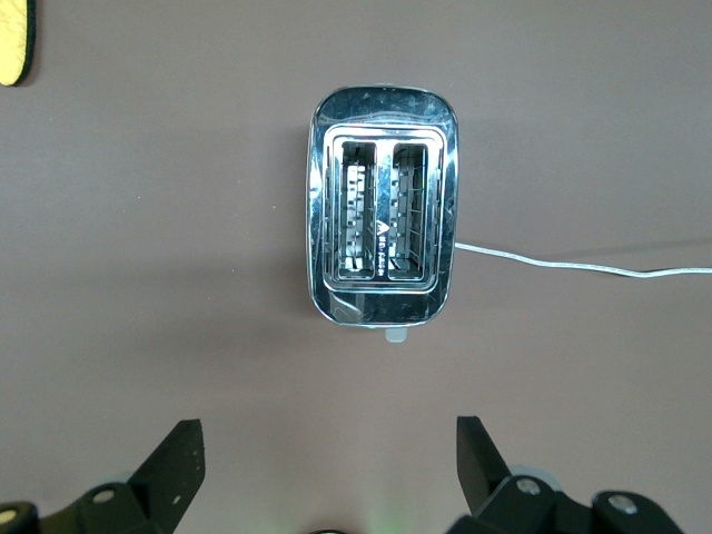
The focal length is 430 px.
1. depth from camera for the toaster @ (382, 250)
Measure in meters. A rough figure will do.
Depth: 0.45 m.
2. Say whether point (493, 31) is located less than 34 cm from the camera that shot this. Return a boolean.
False
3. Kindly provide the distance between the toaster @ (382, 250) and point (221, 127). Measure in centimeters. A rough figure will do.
Close to 31 cm.
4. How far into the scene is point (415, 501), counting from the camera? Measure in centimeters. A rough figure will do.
Roughly 70 cm.
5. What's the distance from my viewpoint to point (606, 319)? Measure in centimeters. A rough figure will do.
Point (606, 319) sits about 66 cm away.
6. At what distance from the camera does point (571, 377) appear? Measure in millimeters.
The camera is 668 mm from point (571, 377).
